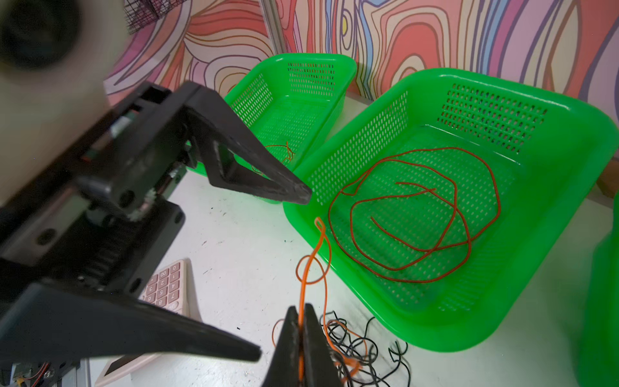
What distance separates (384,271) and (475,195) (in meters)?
0.189

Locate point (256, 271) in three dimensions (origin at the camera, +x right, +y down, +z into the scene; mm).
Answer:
(-72, 123, 366)

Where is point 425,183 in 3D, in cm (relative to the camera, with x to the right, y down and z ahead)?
(22.1, -1.5, 37.8)

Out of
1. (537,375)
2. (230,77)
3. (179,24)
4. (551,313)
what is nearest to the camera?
(537,375)

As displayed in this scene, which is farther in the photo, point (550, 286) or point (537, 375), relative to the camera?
point (550, 286)

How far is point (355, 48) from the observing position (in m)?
0.518

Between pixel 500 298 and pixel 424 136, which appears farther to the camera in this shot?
pixel 424 136

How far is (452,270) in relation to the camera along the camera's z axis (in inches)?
11.49

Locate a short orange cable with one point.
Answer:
(289, 153)

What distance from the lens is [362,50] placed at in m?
0.504

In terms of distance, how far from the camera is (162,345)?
8.7 centimetres

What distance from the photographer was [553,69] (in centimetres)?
29.9

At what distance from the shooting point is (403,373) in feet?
0.837

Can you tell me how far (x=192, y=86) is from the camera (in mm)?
122

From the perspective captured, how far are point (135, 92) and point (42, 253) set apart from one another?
7.9 cm

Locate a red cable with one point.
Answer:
(418, 214)

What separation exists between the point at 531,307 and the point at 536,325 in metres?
0.019

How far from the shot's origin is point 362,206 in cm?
38.2

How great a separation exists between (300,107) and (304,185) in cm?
49.0
